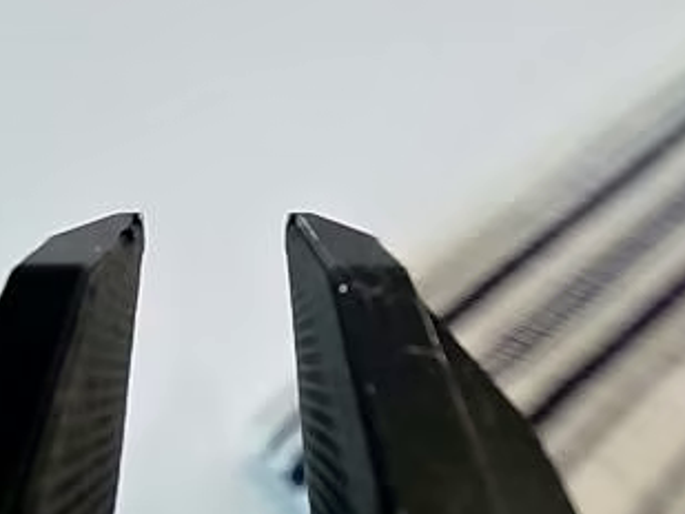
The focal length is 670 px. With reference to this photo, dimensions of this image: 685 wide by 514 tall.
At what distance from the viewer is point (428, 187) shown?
14.4 centimetres

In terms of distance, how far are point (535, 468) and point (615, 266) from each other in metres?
0.081

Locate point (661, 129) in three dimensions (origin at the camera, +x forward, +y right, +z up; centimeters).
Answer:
(15.7, 6.8, 2.8)

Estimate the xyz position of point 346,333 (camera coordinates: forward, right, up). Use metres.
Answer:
(0.068, 0.000, -0.007)

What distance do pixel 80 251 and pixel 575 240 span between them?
3.90 inches

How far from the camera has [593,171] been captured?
0.149 metres

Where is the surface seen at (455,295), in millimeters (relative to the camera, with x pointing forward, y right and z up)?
(131, 21, -7)

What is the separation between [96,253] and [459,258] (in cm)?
8.0

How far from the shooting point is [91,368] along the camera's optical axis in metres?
0.067

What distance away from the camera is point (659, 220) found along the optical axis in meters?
0.143

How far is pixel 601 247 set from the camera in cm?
13.9

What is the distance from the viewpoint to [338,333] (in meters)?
0.069

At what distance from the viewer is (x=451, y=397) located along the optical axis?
6.4cm

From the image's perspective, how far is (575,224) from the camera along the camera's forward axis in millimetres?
142

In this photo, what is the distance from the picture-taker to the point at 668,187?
0.148 m
